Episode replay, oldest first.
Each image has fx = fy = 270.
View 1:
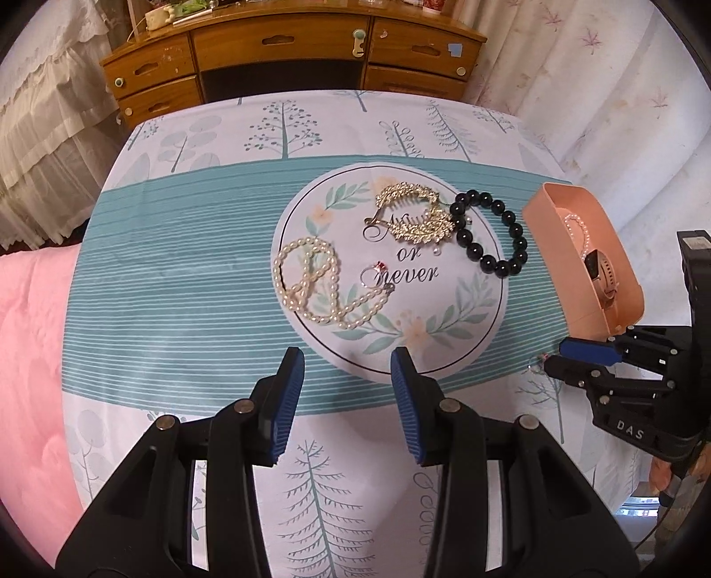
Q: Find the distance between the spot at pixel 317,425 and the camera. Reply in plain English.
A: The range from the camera to the spot at pixel 317,425 is 16.0 cm.
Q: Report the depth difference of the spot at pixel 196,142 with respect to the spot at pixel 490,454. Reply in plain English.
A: Compared with the spot at pixel 490,454, the spot at pixel 196,142 is farther from the lens by 19.5 cm.
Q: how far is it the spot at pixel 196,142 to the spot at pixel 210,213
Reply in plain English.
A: Taking depth into account, the spot at pixel 196,142 and the spot at pixel 210,213 are 12.6 cm apart.
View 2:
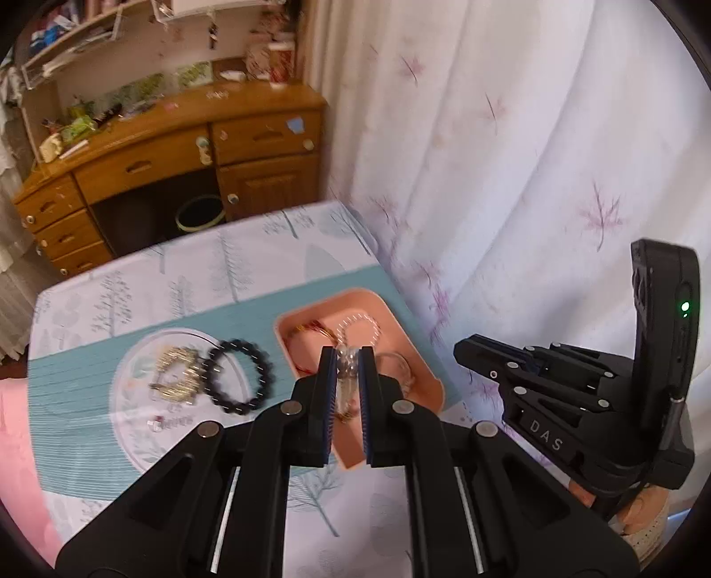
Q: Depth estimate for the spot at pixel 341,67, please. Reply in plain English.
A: The spot at pixel 341,67 sits 60.2 cm from the camera.
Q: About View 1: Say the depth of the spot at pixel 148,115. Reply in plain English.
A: Along the camera's viewing axis, the spot at pixel 148,115 is 61.3 cm out.
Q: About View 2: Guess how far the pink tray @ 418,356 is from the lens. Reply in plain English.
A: By my estimate, the pink tray @ 418,356 is 28.5 cm from the camera.
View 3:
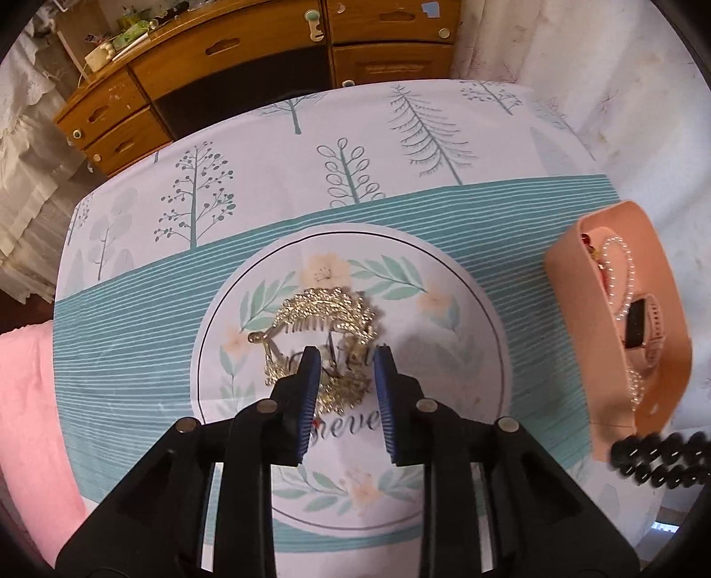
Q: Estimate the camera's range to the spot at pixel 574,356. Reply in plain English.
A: Measured from the camera, the spot at pixel 574,356 is 13.9 cm away.
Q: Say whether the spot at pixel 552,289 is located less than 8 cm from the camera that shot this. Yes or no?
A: No
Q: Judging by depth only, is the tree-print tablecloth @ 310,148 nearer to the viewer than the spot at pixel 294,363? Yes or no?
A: No
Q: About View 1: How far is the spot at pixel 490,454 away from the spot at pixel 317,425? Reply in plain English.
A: The distance separating the spot at pixel 490,454 and the spot at pixel 317,425 is roughly 12.3 cm.
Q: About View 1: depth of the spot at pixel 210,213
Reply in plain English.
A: The range from the camera to the spot at pixel 210,213 is 21.9 cm.
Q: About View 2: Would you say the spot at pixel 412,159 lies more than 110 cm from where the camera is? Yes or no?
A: No
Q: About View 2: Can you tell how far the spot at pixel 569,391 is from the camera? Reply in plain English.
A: The spot at pixel 569,391 is at a depth of 8.9 cm.
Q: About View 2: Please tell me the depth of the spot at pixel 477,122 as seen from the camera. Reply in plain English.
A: By my estimate, the spot at pixel 477,122 is 31.0 cm from the camera.
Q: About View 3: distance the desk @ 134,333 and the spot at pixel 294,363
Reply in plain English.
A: The estimated distance from the spot at pixel 294,363 to the desk @ 134,333 is 14.2 cm.
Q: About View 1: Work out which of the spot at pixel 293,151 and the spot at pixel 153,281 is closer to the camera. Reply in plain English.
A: Measured from the camera, the closer of the spot at pixel 293,151 and the spot at pixel 153,281 is the spot at pixel 153,281.
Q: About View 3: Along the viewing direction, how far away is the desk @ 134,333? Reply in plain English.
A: Seen from the camera, the desk @ 134,333 lies at a depth of 16.6 cm.
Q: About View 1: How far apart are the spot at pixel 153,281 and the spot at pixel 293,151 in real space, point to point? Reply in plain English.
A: Taking depth into account, the spot at pixel 153,281 and the spot at pixel 293,151 are 18.5 cm apart.
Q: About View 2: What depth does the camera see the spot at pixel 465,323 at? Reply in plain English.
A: The spot at pixel 465,323 lies at roughly 41.5 cm from the camera.
